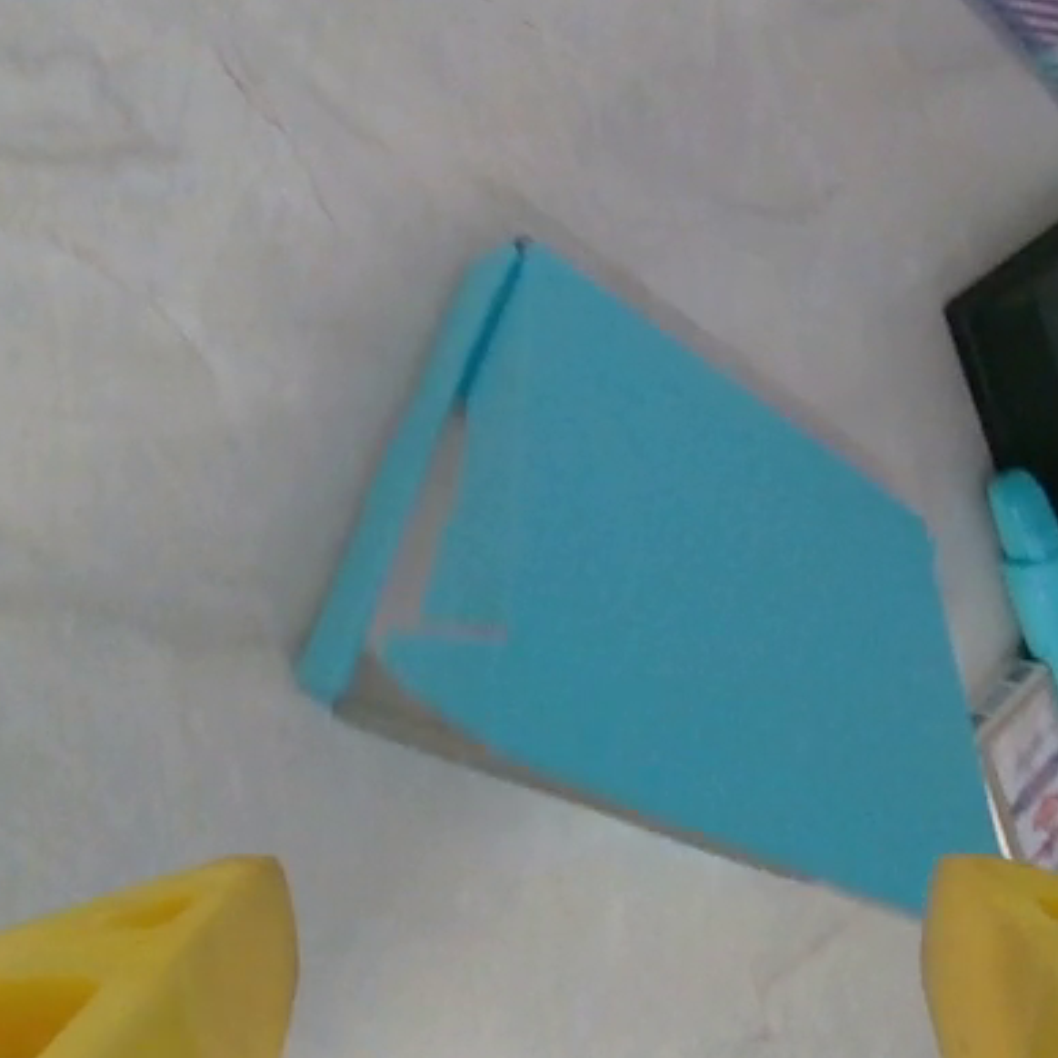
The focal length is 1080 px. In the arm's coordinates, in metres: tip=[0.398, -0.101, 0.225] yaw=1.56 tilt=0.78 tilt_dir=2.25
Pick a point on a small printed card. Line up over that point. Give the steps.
Small printed card: pixel (1026, 783)
Spot straight below the gripper: (84, 667)
Error right in the picture ~ 0.362 m
Error up in the picture ~ -0.081 m
Picture right, in the arm's axes = (cos(yaw), sin(yaw)) = (cos(1.56), sin(1.56)) = (0.011, 1.000)
Picture up, in the arm's axes = (-sin(yaw), cos(yaw)) = (-1.000, 0.011)
Move = error right * picture right + error up * picture up = 0.362 * (0.011, 1.000) + (-0.081) * (-1.000, 0.011) = (0.085, 0.361) m
Goal = tip + move = (0.398, -0.101) + (0.085, 0.361) = (0.483, 0.260) m
Length of the move = sqrt(0.085**2 + 0.361**2) = 0.371 m
Lined up to begin with (within 0.02 m)? 0.371 >= 0.02, so no
